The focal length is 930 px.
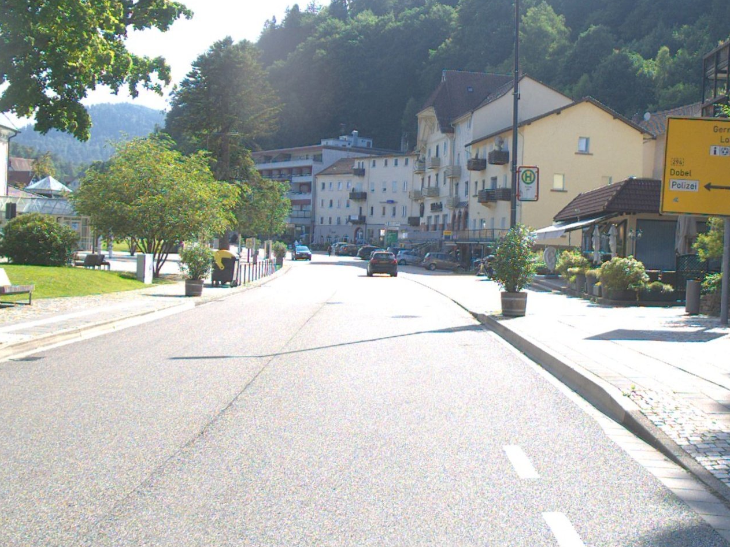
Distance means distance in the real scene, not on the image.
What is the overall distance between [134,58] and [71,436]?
31.9 m

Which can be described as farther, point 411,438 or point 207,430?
point 207,430

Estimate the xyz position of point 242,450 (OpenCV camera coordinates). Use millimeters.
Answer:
(-951, 1321, 7417)

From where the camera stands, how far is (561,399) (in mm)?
9748

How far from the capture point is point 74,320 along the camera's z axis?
1798 centimetres

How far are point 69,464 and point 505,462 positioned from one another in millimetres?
3154

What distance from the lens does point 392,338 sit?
16784mm

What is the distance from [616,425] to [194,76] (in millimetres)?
69425

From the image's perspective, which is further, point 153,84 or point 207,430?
point 153,84

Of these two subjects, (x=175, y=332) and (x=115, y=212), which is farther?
(x=115, y=212)

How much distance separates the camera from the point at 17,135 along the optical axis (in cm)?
6542

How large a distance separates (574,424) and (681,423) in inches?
36.8

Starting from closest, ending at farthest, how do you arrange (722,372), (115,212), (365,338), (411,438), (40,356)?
(411,438)
(722,372)
(40,356)
(365,338)
(115,212)

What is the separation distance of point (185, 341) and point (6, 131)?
174ft

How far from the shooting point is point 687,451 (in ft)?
23.2

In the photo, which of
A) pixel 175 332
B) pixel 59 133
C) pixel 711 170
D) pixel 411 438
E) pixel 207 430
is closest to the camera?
pixel 411 438

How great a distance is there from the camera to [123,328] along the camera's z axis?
61.3 feet

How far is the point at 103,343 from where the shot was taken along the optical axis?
15.9 meters

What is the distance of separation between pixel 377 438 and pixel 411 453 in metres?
0.60

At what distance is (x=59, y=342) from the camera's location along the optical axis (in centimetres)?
1530

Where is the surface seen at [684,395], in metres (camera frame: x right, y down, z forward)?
(3.14, 1.16, 9.02)

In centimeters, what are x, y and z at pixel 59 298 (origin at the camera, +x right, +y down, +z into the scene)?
(-777, 60, 2449)

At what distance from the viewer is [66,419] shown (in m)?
8.84
